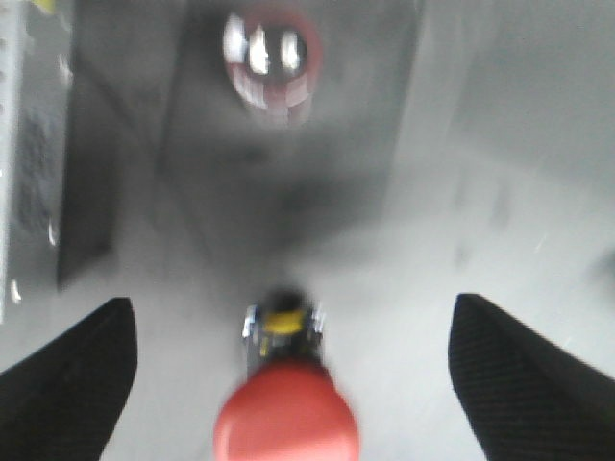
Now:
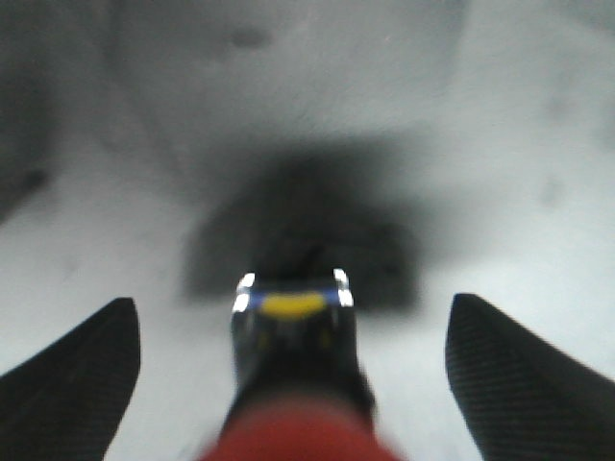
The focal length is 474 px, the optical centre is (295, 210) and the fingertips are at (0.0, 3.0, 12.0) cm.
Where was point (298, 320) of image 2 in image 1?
[286, 336]
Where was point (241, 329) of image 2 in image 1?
[249, 343]
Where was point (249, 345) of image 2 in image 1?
[255, 354]
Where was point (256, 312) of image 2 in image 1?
[259, 330]
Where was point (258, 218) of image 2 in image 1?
[259, 271]
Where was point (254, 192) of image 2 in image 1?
[256, 254]
